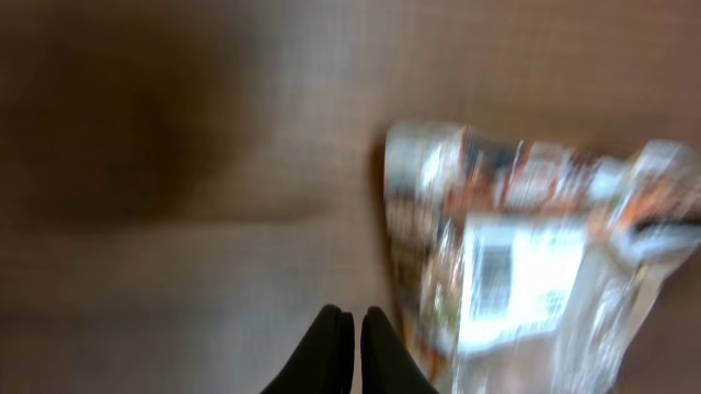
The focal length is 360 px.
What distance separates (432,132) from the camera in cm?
12.5

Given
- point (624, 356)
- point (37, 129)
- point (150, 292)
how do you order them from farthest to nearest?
point (624, 356)
point (150, 292)
point (37, 129)

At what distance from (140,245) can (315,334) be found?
0.220ft

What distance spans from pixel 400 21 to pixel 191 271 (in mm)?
104

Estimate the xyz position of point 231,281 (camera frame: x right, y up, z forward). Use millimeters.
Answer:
(-41, -28, 119)

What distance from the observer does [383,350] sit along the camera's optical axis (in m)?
0.07

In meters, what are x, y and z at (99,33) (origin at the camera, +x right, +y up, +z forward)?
(-0.065, 0.042, 0.090)

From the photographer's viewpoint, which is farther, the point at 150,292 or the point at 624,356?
the point at 624,356

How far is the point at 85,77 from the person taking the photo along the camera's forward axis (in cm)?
9.1

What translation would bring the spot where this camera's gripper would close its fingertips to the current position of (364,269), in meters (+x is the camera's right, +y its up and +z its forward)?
(0.005, 0.007, 0.038)

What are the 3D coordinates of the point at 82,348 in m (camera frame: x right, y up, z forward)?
(-0.085, -0.047, 0.110)

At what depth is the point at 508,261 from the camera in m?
0.14

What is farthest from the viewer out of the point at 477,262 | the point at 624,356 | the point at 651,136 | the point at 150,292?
the point at 624,356

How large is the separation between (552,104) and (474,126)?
0.120 feet

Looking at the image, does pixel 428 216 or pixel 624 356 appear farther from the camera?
pixel 624 356

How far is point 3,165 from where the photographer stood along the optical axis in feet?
0.30

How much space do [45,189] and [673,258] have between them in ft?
0.82

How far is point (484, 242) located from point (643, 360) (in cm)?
17.2

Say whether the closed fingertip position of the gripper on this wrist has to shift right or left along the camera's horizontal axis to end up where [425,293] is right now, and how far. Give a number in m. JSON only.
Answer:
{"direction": "right", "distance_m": 0.028}

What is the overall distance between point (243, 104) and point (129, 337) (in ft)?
0.27

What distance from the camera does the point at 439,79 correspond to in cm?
12.2

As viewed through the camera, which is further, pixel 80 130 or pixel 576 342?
pixel 576 342

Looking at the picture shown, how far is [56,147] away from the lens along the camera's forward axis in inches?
3.68

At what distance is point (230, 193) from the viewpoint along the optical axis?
11.1 centimetres

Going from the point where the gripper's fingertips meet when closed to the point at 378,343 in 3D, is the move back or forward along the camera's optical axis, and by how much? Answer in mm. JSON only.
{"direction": "back", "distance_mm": 24}

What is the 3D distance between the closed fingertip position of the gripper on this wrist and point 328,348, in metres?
0.03

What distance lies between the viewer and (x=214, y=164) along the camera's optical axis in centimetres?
10.7
